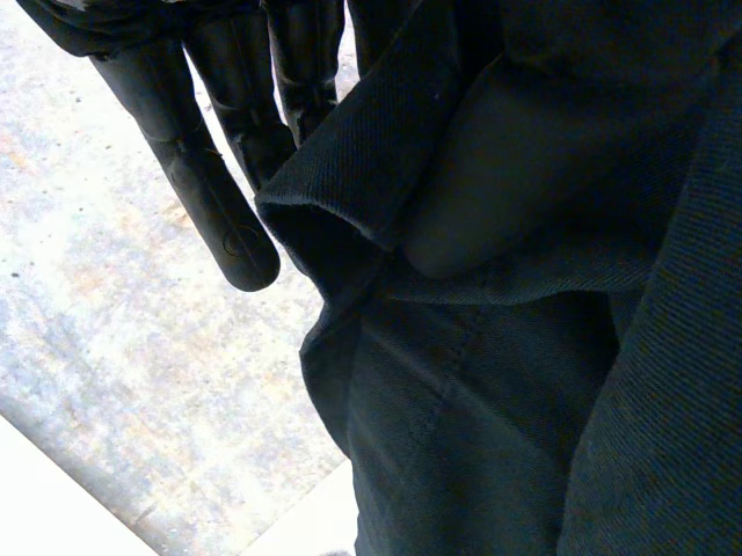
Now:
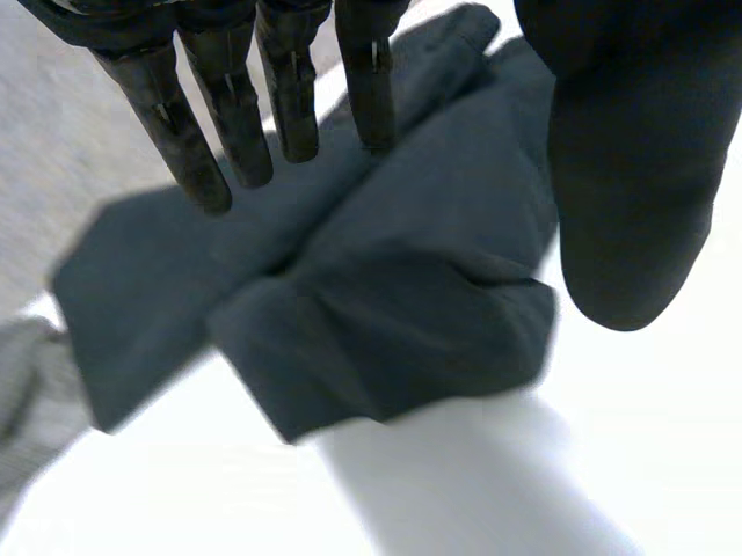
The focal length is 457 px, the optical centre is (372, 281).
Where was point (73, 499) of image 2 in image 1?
out of view
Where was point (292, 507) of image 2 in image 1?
out of view
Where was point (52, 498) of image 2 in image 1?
out of view
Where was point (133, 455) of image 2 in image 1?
out of view
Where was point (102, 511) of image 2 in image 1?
out of view
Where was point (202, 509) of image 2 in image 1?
out of view
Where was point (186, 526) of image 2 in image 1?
out of view
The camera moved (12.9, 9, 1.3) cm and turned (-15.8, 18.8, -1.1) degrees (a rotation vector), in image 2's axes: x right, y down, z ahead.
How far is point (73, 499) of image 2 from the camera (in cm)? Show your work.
In image 1: out of view, so can't triangulate
Depth by eye ≈ 28.3 cm
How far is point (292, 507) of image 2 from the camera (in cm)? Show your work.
In image 1: out of view, so can't triangulate
Depth by eye ≈ 21.2 cm
